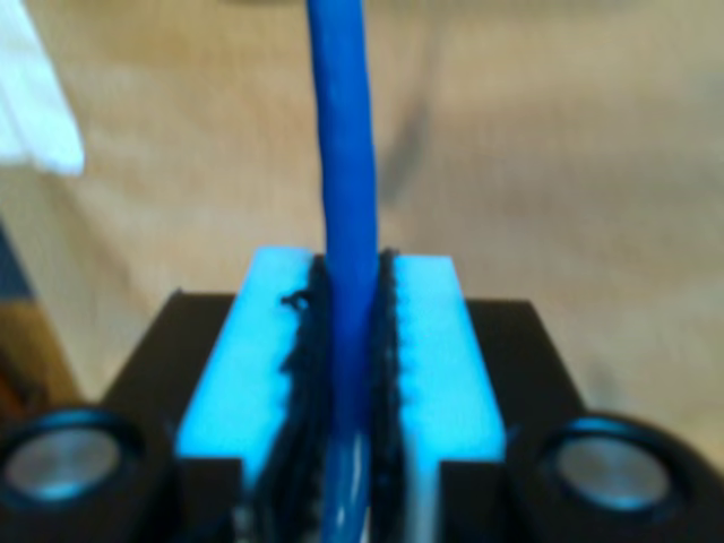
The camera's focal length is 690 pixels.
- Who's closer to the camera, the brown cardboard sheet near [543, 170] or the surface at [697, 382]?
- The brown cardboard sheet near [543, 170].
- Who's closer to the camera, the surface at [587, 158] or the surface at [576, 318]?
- The surface at [587, 158].
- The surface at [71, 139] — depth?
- Roughly 14.0in.
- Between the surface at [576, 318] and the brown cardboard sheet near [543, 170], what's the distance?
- Roughly 4.2in.
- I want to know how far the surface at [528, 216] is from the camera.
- Roughly 14.1in.
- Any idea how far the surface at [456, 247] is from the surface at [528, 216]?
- Roughly 1.7in.
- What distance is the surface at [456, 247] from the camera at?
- Roughly 14.9in.
